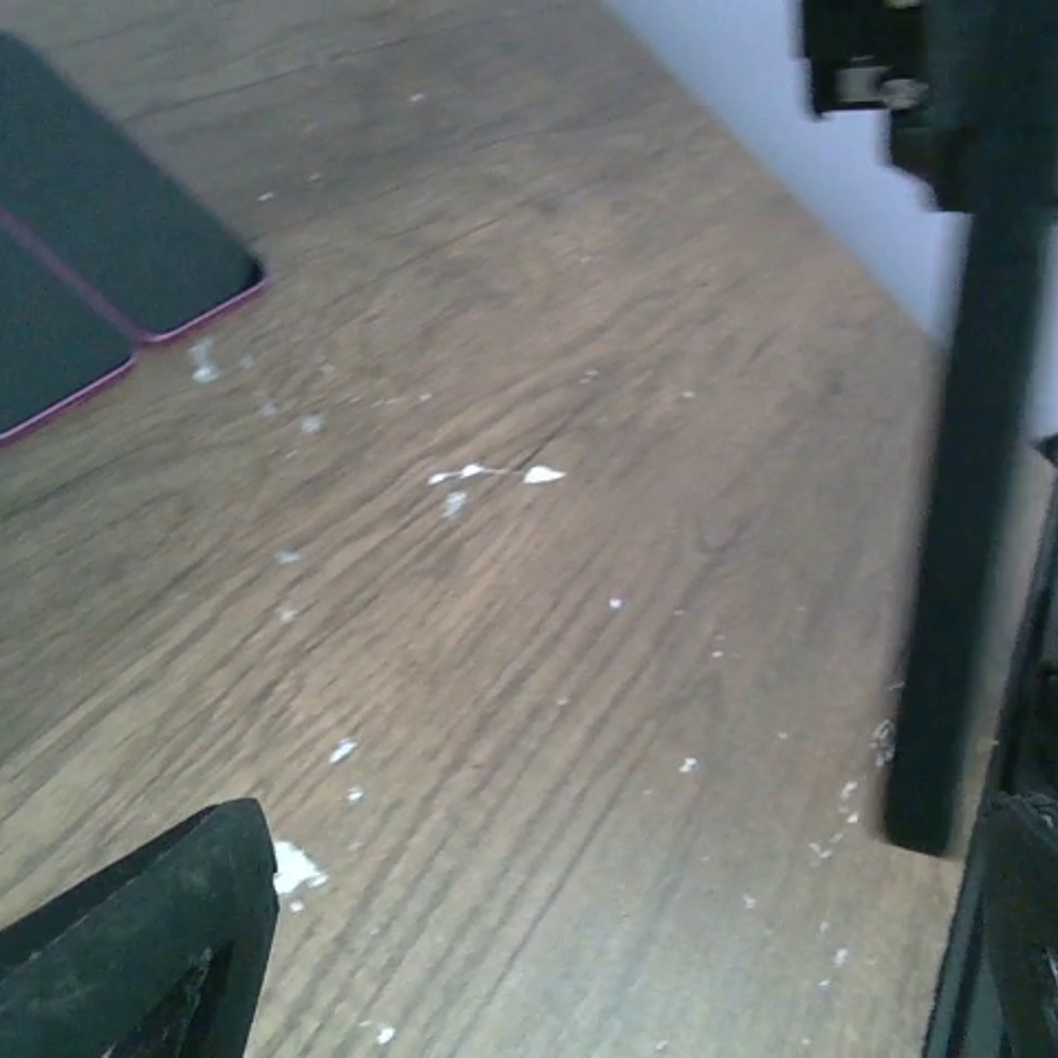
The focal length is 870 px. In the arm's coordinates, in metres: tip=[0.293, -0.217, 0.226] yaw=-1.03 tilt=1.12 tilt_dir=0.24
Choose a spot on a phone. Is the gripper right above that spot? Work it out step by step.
Phone: pixel (16, 137)
Going straight down, the gripper lands at: (248, 1019)
Error right in the image ~ -0.157 m
Error up in the image ~ 0.295 m
Image right, in the arm's axes = (cos(yaw), sin(yaw)) = (cos(-1.03), sin(-1.03)) = (0.515, -0.857)
Image up, in the arm's axes = (-sin(yaw), cos(yaw)) = (0.857, 0.515)
Move = error right * image right + error up * image up = -0.157 * (0.515, -0.857) + 0.295 * (0.857, 0.515) = (0.172, 0.286) m
New position = tip + move = (0.293, -0.217) + (0.172, 0.286) = (0.465, 0.069) m
Distance to move = sqrt(0.172**2 + 0.286**2) = 0.334 m
Lined up (within 0.02 m)? 0.334 >= 0.02, so no
